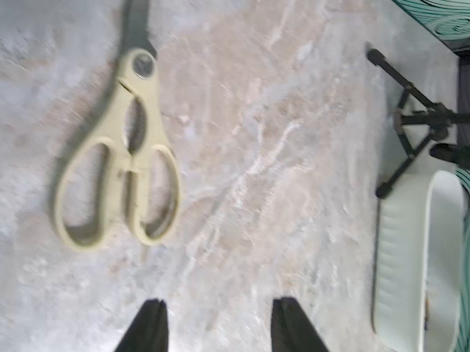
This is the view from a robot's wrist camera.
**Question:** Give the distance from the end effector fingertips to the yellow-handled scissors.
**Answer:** About 6.0 inches.

